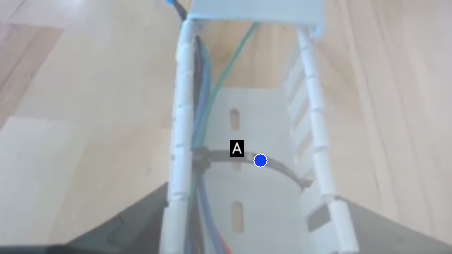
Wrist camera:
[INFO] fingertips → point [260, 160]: 1.6cm.
